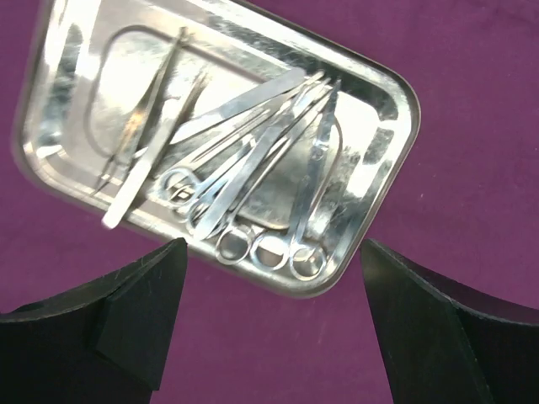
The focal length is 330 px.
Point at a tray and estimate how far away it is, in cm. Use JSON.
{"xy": [397, 92], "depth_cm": 21.0}
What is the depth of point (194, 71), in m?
0.216
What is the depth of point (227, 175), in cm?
22.8
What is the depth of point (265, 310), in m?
0.252
